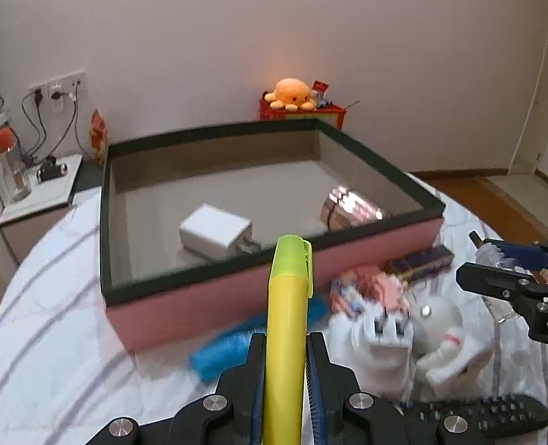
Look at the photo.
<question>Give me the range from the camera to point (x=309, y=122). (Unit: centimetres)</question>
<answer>Close to 41.2 cm.</answer>
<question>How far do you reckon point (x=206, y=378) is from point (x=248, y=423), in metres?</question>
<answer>Approximately 0.112 m.</answer>
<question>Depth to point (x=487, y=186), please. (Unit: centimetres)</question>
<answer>Roughly 222.4 cm from the viewpoint.</answer>
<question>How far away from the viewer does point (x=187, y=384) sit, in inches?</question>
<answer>About 6.4 in from the camera.</answer>
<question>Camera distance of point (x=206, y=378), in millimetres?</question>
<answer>Looks like 162 mm.</answer>
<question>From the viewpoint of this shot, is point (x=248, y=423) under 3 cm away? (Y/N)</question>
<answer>N</answer>
